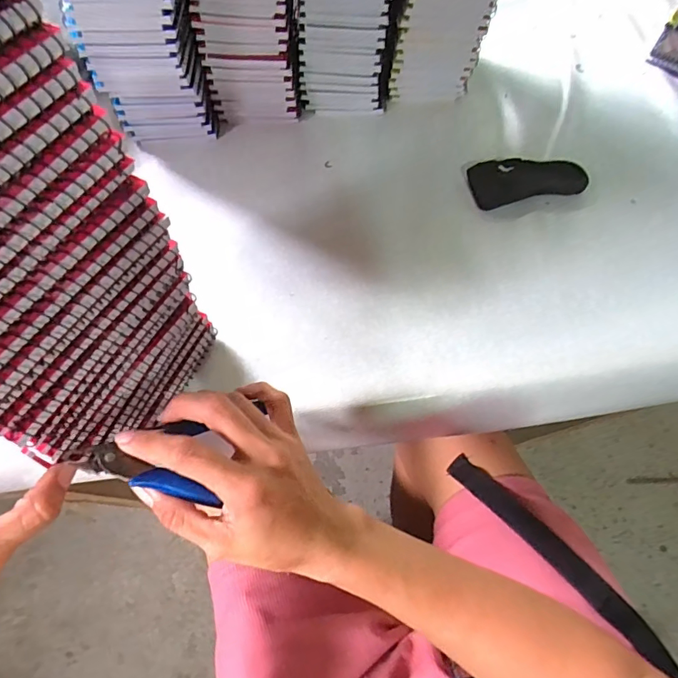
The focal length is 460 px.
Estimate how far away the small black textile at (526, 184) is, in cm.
48.9
